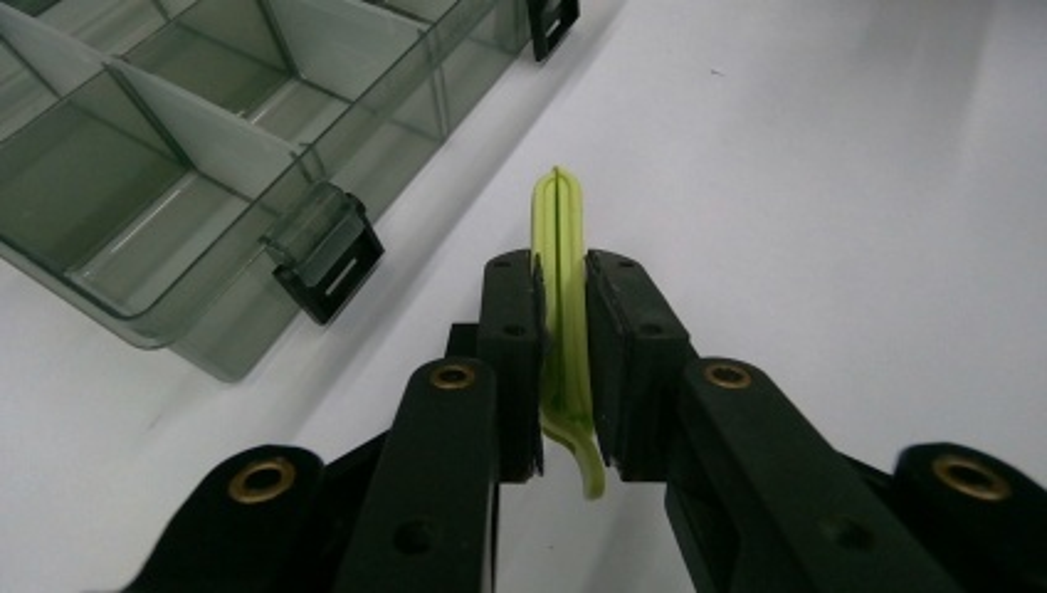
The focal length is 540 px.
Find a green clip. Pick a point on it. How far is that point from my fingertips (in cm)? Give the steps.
Where the fingertips would meet: at (569, 332), depth ≈ 11.4 cm
Green clip: at (556, 245), depth ≈ 9.9 cm
Forward = object depth - fingertip depth = 9.9 - 11.4 = -1.5 cm
Right of the fingertips ≈ -0.3 cm
Down from the fingertips ≈ -1.7 cm
Distance = √(forward² + right² + down²) = √((-1.5)² + (-0.3)² + (-1.7)²) = 2.3 cm
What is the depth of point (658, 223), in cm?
16.1
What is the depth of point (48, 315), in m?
0.147
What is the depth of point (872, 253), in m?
0.157
